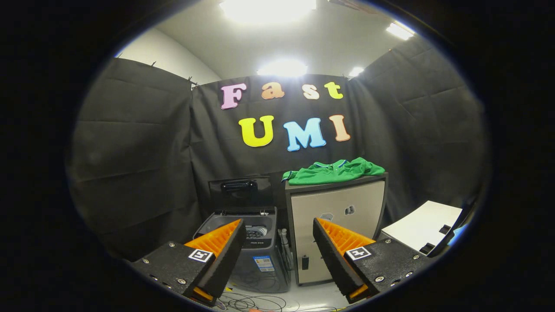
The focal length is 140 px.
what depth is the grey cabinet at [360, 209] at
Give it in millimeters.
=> 437 millimeters
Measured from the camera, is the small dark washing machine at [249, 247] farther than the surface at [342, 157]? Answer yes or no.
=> no
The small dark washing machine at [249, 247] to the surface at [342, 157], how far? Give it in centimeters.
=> 110.8 centimeters
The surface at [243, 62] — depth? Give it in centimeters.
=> 183.6 centimeters
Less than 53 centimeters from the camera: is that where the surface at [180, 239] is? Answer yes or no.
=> no
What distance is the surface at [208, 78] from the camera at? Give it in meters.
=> 1.616 meters
